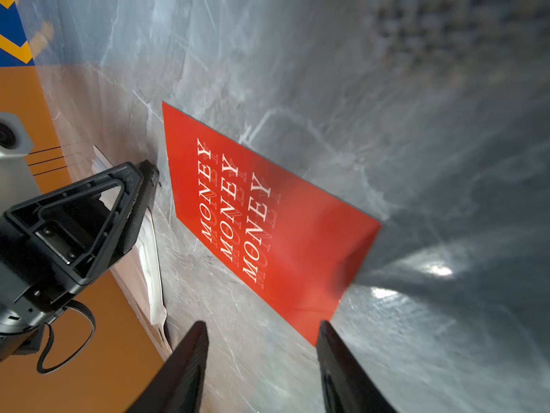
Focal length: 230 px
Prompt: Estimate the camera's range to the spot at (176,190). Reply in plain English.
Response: Approximately 18.2 centimetres.

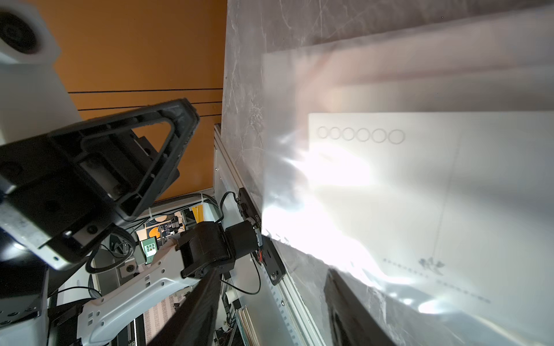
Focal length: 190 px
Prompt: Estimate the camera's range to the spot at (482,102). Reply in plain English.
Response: Approximately 10.7 centimetres.

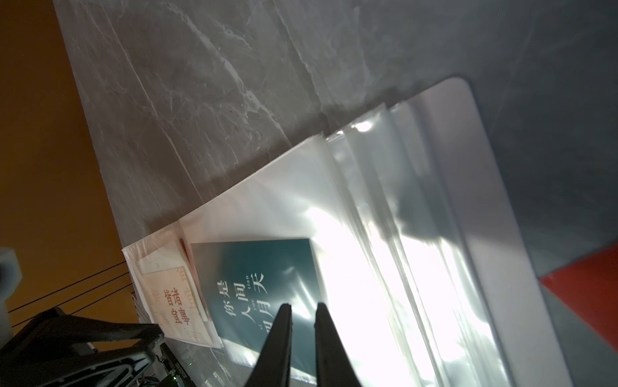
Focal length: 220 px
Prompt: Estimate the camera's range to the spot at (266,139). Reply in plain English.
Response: Approximately 15.5 centimetres.

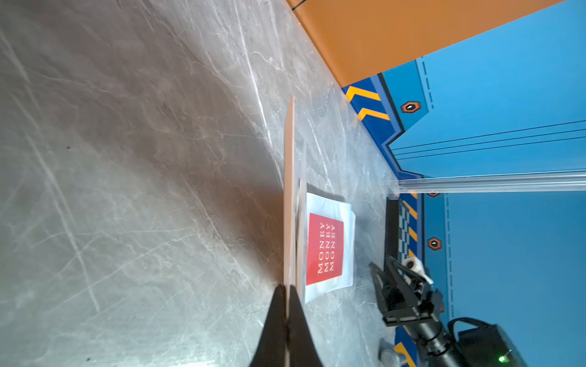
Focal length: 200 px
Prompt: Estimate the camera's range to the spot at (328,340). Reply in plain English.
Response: Approximately 36.8 centimetres.

